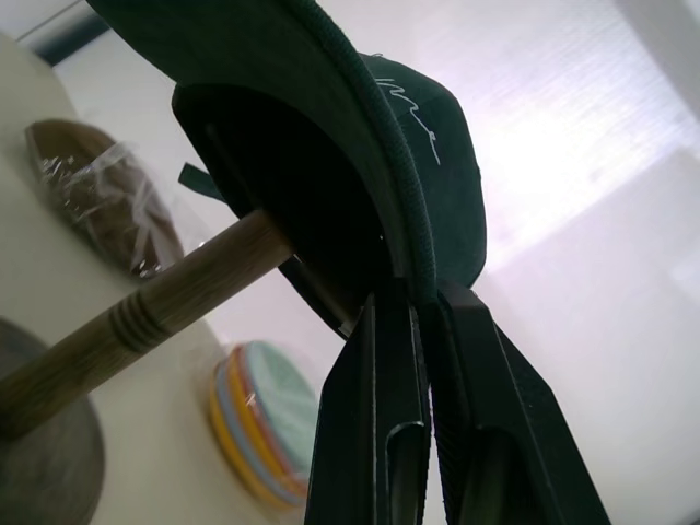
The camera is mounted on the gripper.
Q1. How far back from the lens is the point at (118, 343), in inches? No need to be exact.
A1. About 5 in.

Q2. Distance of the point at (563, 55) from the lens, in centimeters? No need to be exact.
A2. About 63 cm.

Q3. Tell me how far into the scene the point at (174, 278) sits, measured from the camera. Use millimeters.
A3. About 141 mm.

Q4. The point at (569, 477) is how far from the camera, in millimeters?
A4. About 56 mm.

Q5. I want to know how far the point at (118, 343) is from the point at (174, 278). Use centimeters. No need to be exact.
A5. About 3 cm.

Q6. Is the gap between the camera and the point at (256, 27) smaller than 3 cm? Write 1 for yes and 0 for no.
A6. 0

